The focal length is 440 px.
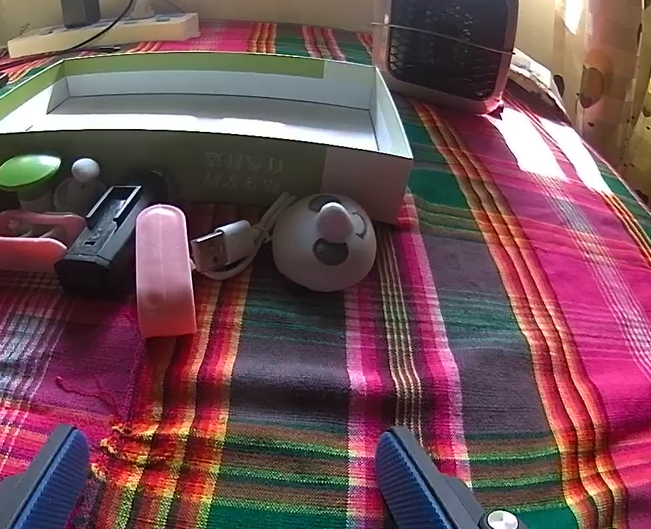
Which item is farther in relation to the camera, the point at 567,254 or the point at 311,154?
the point at 567,254

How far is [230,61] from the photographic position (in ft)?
0.946

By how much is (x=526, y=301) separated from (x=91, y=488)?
0.183 metres

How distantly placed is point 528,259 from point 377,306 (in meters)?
0.097

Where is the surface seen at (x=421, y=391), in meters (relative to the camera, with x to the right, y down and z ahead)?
(0.033, 0.041, 0.138)

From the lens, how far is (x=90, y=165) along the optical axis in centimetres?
16.3

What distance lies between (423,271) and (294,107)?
0.566ft

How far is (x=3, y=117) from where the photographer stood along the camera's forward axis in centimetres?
21.6

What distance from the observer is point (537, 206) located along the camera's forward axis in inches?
10.00

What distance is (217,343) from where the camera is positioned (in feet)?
0.459

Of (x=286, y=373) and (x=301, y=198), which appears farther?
(x=301, y=198)

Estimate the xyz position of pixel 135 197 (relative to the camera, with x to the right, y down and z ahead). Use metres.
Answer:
(-0.073, -0.028, 0.160)

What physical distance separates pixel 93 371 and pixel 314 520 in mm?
83

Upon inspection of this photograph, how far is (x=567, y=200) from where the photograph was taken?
0.272m

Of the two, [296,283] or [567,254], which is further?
[567,254]

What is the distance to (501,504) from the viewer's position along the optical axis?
0.112 m

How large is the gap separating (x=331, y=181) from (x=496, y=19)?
0.238 metres

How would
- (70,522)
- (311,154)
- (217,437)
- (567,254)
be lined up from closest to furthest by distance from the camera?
(70,522)
(217,437)
(311,154)
(567,254)

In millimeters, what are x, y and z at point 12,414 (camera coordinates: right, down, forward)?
(-95, 45, 104)

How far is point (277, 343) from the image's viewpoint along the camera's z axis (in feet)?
0.475

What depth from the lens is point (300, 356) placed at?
0.465 ft

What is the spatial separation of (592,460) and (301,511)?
0.357 feet

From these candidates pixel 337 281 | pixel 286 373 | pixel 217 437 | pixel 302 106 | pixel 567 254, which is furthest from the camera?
pixel 302 106
